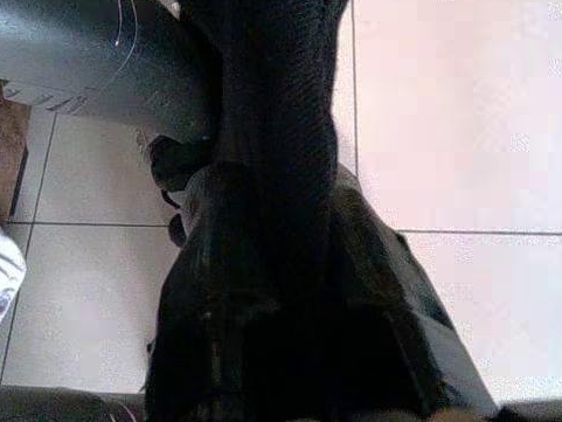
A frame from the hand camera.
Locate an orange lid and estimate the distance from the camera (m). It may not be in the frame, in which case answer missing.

missing

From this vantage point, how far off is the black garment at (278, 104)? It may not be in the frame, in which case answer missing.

Estimated at 0.062 metres.

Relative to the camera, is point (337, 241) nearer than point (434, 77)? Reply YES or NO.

YES.

